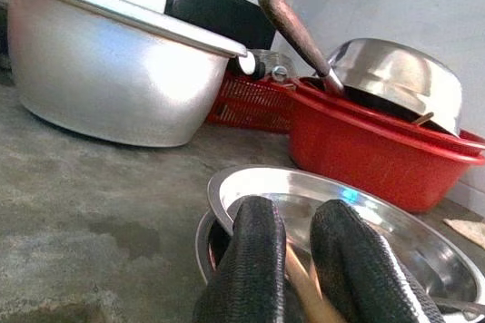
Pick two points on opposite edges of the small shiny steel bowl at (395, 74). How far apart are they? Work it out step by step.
Physical span ≈ 16.3 cm
Edges: (337, 47), (461, 105)
Apparent span = √((461 - 337)² + (105 - 47)²) = 137 px
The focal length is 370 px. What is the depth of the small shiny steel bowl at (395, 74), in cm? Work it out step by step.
Distance = focal length · physical span / apparent span = 370 · 16.3 / 137 = 44.0 cm
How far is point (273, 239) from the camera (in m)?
0.075
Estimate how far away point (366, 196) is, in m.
0.262
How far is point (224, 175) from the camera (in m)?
0.208
